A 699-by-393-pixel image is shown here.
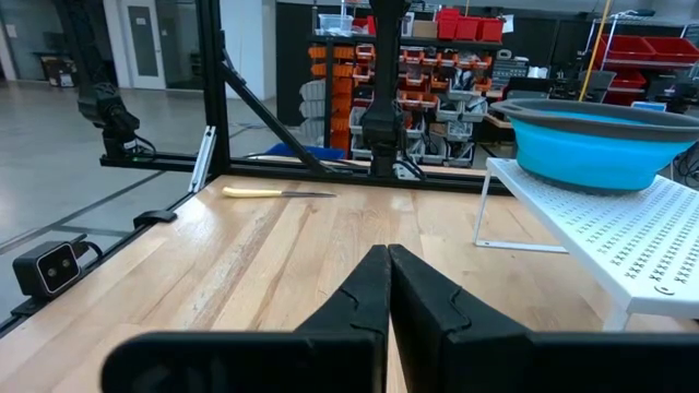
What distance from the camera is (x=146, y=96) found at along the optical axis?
5185 millimetres

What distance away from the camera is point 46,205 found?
2401 millimetres

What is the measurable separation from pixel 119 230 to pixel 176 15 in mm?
4021

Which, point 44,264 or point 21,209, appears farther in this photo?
point 21,209

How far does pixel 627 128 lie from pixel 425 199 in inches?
16.26

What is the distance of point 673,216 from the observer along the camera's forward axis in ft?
1.08

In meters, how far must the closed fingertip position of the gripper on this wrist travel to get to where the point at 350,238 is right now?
0.43

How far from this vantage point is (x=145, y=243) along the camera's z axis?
0.49 metres

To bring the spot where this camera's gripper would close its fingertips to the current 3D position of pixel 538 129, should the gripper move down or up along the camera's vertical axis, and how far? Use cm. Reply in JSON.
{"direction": "up", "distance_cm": 9.0}

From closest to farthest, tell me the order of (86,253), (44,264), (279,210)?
1. (44,264)
2. (86,253)
3. (279,210)

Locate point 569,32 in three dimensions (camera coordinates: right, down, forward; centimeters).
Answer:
(257.8, -195.6, 410.7)

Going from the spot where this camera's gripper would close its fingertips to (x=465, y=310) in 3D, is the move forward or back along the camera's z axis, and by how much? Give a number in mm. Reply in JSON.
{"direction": "back", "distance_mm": 45}

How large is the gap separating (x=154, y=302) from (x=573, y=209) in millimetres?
444

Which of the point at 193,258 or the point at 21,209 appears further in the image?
the point at 21,209

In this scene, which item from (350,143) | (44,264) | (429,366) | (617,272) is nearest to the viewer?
(429,366)

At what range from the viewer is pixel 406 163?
78.7cm

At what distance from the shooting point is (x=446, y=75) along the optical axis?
220.8 centimetres

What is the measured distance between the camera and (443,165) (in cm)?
232.3

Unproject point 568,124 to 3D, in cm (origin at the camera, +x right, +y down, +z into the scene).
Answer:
(21.0, -7.1, 33.7)

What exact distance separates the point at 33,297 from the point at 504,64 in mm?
4094

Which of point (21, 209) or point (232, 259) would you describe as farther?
point (21, 209)

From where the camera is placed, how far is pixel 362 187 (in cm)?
75.0

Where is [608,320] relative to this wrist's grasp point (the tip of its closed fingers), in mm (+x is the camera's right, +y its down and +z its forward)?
(163, 64, 125)

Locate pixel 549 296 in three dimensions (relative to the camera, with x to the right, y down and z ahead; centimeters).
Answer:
(24.3, 12.0, 42.7)

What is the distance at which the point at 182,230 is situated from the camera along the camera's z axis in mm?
533

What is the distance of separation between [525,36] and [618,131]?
4.71 meters

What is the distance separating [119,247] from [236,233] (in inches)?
6.14
